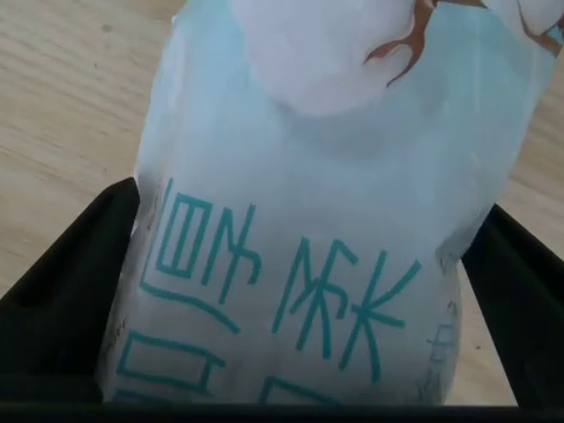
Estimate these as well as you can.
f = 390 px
[request] Tell me the distance from the viewpoint to the spot at 0,128. Give it in millimeters.
[reply] 160
[request] Camera-to-spot at 551,203 range, in millimeters?
[reply] 183
[request] What's the camera depth reading for the spot at 122,107, in millimeters?
[reply] 161
[request] I want to know how far the spot at 95,19 is from the camera. Give it in millimeters.
[reply] 158
[request] How far would I have to move to get from the spot at 102,226 to the spot at 95,19 in a straight line, in millimeters?
[reply] 113
[request] how far away is the spot at 551,203 from the spot at 122,107
Give it in millimeters.
[reply] 198
